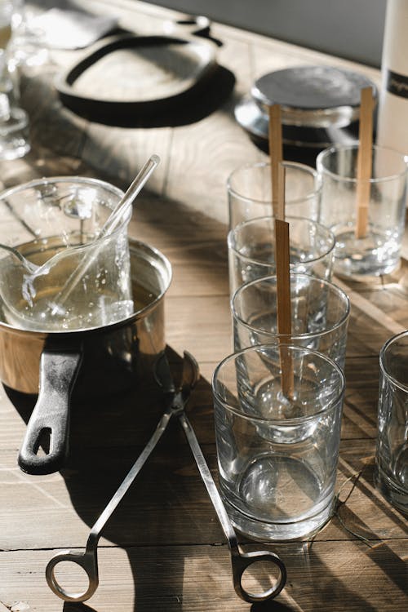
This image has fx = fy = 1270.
Q1. What's the depth of the scissors in this frame?
[A] 71 cm [B] 104 cm
A1. A

Q2. Quick check: the scissors wider than 4 cm?
[A] Yes [B] No
A2. A

Q3. How long is the clear drinking glass at (x=277, y=441), as best you can tell?
[A] 30 cm [B] 7 cm [C] 18 cm [D] 11 cm
A3. D

Q4. Can you estimate how wide the clear drinking glass at (x=277, y=441) actually is?
[A] 7 cm [B] 10 cm
A4. A

